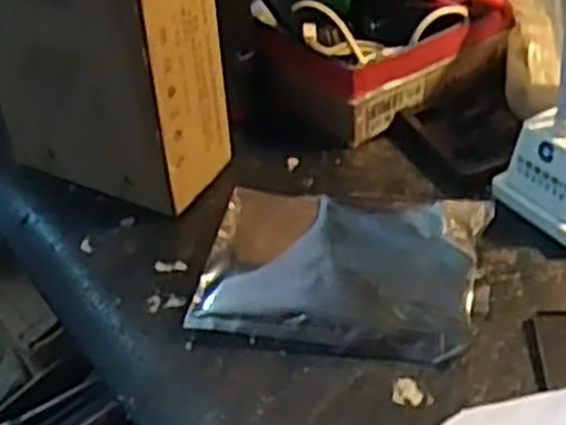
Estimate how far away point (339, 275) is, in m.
0.384
